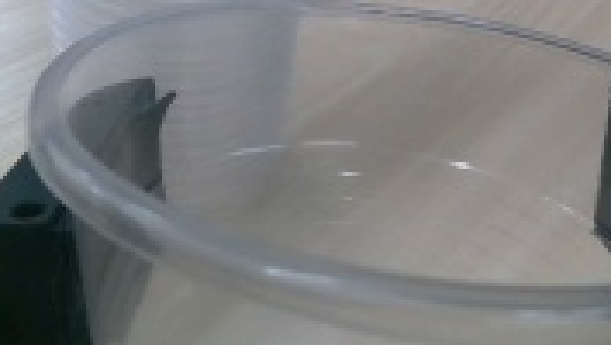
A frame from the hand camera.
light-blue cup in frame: false
